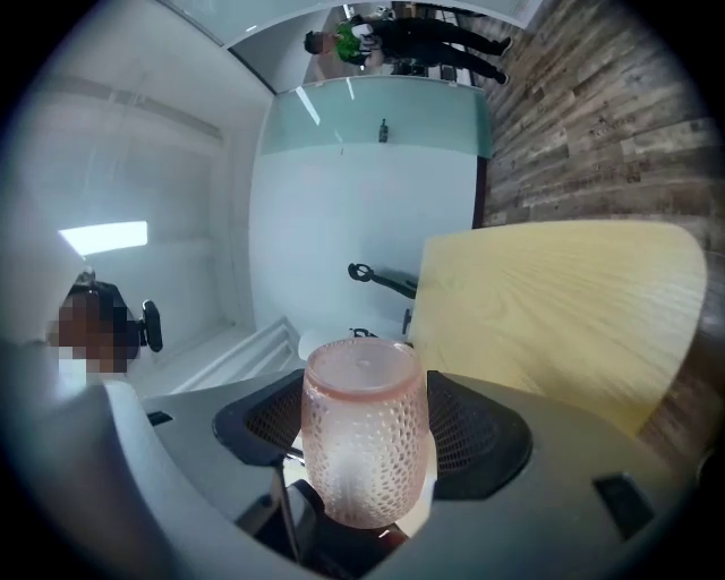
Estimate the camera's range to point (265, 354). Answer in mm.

Somewhere near 1609mm.

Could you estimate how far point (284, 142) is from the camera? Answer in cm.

Estimated at 138.7cm.

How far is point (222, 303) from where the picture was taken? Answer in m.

2.201m, roughly.

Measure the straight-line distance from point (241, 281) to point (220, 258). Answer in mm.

Somewhere around 551mm.

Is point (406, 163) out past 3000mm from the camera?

Nope

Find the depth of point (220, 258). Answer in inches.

Its depth is about 79.3in.

